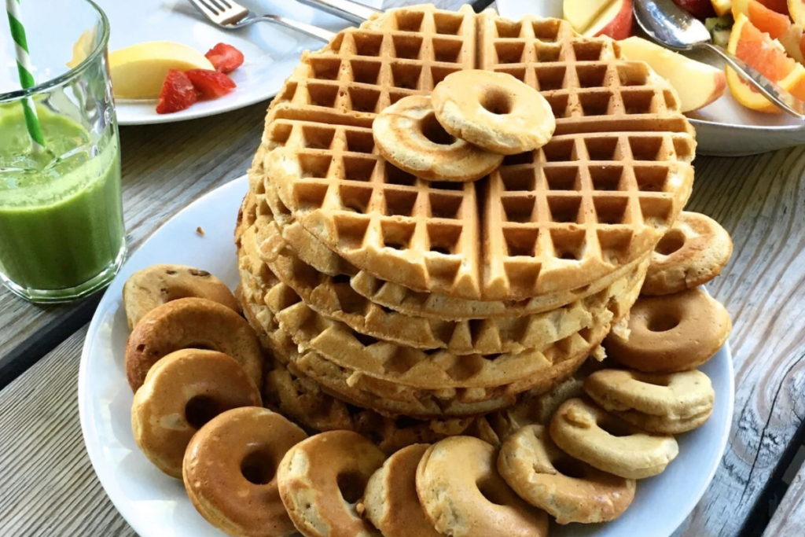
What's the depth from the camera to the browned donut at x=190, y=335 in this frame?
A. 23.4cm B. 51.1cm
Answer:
B
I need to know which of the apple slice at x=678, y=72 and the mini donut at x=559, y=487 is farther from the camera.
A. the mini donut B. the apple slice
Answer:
B
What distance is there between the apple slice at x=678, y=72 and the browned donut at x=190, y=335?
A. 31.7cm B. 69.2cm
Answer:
A
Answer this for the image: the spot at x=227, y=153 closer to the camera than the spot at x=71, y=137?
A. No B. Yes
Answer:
A
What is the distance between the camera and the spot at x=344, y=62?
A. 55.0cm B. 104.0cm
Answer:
A
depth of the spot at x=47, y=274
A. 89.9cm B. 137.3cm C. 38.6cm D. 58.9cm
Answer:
D
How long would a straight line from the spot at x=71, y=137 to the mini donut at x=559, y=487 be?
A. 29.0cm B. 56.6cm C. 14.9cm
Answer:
A
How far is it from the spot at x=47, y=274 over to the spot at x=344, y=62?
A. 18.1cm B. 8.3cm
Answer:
A
